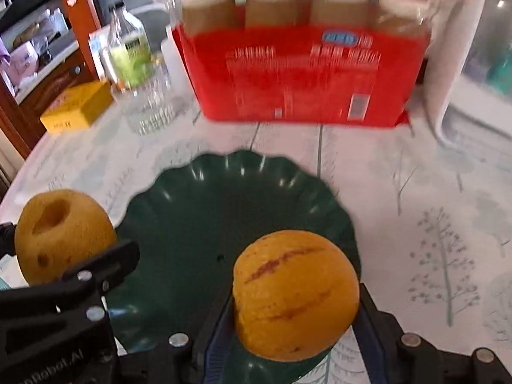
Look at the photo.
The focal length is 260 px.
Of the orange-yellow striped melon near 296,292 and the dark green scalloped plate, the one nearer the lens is the orange-yellow striped melon.
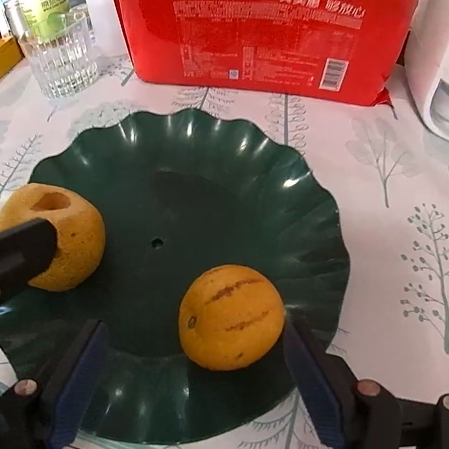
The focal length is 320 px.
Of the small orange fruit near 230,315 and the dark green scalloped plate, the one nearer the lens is the small orange fruit.
